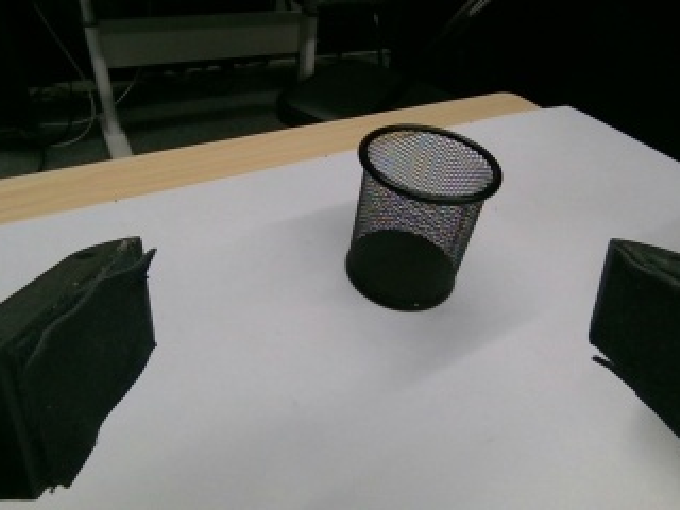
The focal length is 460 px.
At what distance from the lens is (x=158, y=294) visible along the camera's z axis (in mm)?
309

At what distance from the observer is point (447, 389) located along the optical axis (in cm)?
27.9

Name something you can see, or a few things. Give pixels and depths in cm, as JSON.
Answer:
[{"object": "white table", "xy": [264, 415], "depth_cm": 25.3}, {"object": "cup", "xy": [421, 219], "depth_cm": 27.0}]

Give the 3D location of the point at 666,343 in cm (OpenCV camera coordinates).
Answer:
(5.6, 1.5, 7.9)

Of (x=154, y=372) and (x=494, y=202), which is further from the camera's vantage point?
(x=494, y=202)

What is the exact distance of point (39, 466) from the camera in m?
0.065

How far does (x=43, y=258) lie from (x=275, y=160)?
0.236m

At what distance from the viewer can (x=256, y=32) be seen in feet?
5.415

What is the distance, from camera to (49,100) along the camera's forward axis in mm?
1768

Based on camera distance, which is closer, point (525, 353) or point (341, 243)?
point (525, 353)

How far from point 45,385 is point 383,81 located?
1.212 metres

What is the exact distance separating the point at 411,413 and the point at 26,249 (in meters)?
0.285

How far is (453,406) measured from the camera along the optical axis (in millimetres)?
270

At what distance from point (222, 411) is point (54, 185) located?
0.289 meters

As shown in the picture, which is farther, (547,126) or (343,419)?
(547,126)

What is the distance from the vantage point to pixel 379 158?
1.039 ft

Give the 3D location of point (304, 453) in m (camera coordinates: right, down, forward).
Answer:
(-0.018, 0.104, 0.240)

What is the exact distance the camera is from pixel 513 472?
245mm
